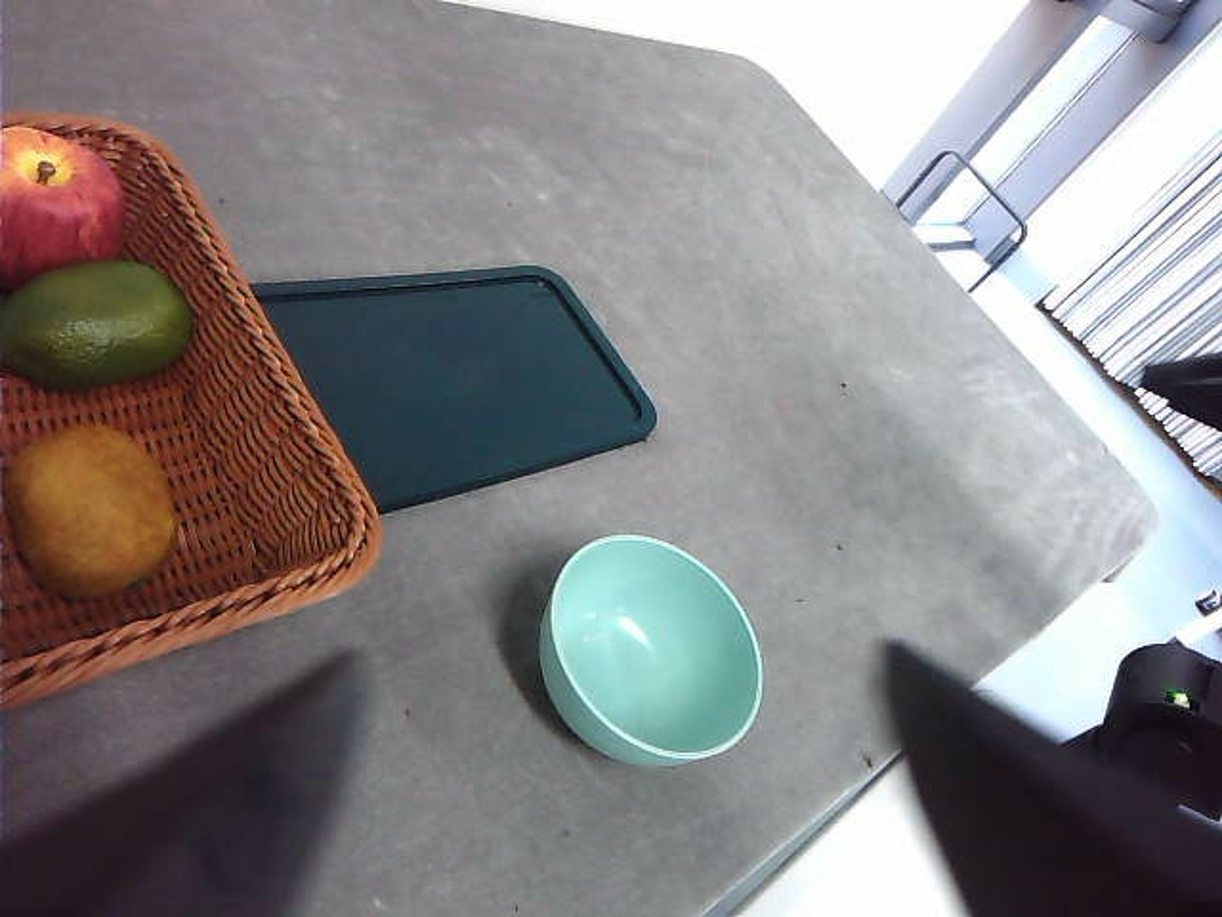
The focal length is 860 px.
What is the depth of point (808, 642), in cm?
56.6
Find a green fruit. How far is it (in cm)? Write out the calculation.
Pixel: (96, 323)
Endpoints: (84, 264), (103, 385)
Apparent span = √((103 - 84)² + (385 - 264)²) = 122 px
Real span ≈ 5.6 cm
Depth = focal length × real span / apparent span = 860 × 5.6 / 122 = 39.5 cm
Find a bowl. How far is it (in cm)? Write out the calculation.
Pixel: (646, 640)
Endpoints: (651, 539), (651, 765)
Apparent span = 765 - 539 = 226 px
Real span ≈ 12.0 cm
Depth = focal length × real span / apparent span = 860 × 12.0 / 226 = 45.7 cm
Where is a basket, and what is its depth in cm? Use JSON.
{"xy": [277, 516], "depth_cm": 40.5}
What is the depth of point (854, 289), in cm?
92.0
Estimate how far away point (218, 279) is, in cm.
43.0
